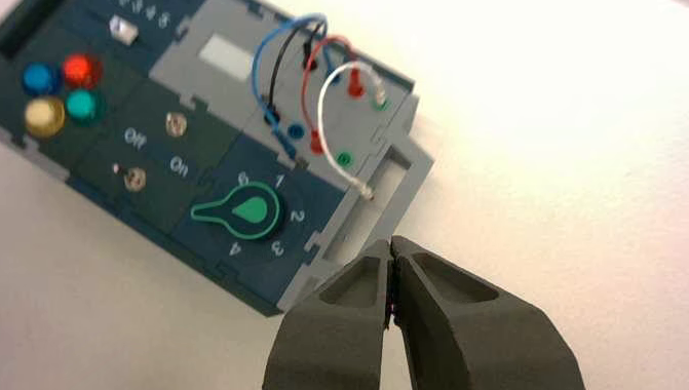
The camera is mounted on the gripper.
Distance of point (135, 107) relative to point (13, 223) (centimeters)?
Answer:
20.0
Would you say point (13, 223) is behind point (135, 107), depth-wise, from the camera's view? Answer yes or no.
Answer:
Yes.
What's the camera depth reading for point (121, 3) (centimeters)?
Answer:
39.1
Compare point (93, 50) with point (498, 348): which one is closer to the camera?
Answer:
point (498, 348)
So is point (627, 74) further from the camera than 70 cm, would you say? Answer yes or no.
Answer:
No.
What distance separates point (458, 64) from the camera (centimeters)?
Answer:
45.4
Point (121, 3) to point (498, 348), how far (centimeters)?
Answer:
43.7
